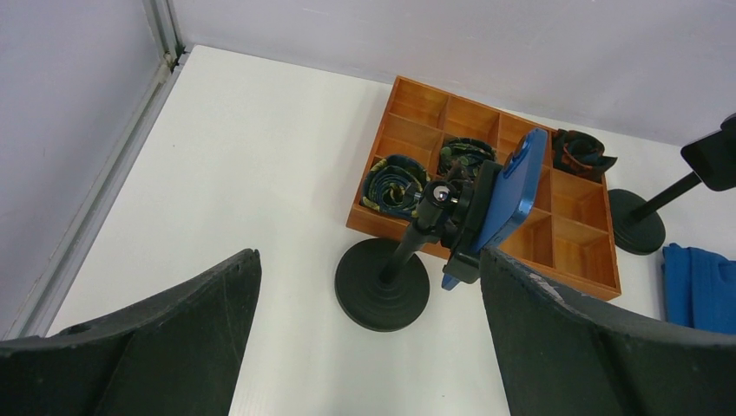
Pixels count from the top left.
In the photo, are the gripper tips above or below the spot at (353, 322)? Above
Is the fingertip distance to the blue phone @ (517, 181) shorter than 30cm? Yep
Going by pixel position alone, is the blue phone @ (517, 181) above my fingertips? Yep
